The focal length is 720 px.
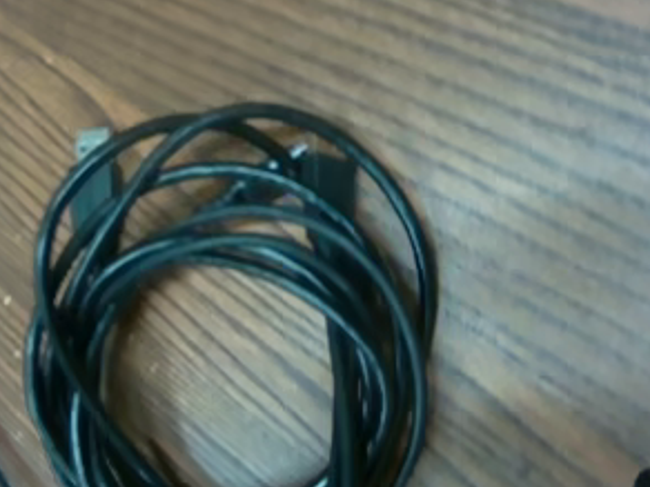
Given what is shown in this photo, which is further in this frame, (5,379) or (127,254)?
(5,379)

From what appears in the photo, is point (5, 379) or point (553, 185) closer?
point (553, 185)

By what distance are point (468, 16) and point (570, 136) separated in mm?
46

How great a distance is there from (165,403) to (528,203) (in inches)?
5.07

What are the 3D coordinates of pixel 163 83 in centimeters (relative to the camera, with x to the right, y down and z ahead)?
(-5.5, -5.4, 24.0)

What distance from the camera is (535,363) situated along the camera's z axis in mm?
201

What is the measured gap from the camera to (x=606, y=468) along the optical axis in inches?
7.67

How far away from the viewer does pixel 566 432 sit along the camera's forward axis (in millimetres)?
198

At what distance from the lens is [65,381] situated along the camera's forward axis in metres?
0.218

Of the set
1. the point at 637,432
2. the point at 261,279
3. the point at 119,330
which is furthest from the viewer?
the point at 119,330

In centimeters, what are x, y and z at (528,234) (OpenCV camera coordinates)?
(5.6, -0.2, 20.4)

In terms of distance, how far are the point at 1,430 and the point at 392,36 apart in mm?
192

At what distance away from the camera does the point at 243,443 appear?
0.225 metres

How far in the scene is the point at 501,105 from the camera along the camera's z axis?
0.208 m

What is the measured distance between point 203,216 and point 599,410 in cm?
12.4

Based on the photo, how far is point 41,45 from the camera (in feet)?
0.842

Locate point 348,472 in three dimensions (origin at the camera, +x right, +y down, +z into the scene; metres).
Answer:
(0.006, 0.061, 0.193)

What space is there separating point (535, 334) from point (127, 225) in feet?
0.436

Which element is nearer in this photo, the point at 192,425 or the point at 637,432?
the point at 637,432

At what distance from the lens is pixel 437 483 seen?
0.207 meters

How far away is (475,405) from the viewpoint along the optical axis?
205mm

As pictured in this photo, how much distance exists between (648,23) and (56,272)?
187mm

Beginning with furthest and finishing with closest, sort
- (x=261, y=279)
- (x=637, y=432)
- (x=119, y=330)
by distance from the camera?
1. (x=119, y=330)
2. (x=261, y=279)
3. (x=637, y=432)
